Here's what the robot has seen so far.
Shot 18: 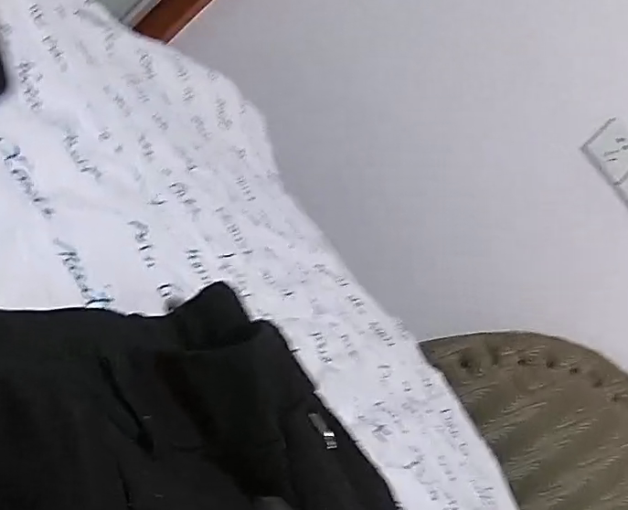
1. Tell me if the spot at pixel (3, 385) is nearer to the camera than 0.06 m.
No
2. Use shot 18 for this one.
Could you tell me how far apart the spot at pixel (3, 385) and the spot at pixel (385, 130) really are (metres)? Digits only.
1.32
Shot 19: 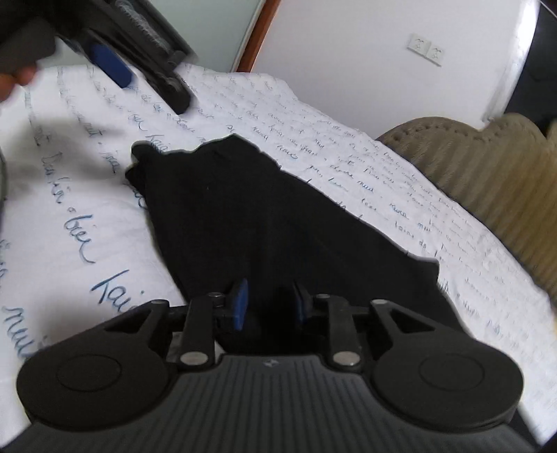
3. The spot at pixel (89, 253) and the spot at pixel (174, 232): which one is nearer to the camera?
spot at pixel (89, 253)
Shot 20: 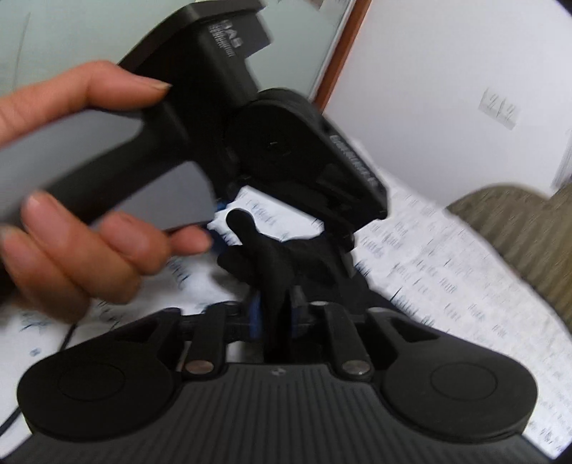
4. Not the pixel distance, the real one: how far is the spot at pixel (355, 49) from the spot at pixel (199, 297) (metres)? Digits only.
1.13
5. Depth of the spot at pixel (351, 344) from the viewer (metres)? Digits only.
0.07
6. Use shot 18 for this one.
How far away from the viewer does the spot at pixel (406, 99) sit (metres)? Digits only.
1.41
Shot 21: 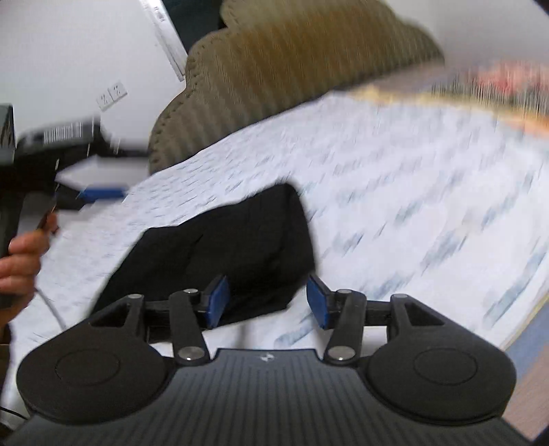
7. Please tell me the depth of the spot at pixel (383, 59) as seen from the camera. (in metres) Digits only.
1.36
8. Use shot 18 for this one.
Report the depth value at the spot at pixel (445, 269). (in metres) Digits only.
1.35
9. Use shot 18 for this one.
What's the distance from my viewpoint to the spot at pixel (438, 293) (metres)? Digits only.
1.35
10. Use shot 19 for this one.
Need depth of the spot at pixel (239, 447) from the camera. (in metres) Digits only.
0.03
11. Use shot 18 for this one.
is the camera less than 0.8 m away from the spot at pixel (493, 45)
No
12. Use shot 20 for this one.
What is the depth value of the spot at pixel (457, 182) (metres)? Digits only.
0.90
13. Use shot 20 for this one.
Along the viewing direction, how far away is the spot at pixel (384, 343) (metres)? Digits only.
0.07
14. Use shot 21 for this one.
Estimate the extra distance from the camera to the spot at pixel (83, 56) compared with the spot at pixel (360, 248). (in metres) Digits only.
0.59
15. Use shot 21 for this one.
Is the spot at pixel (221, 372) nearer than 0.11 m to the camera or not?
Yes
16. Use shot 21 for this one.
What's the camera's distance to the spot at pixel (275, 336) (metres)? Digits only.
0.17
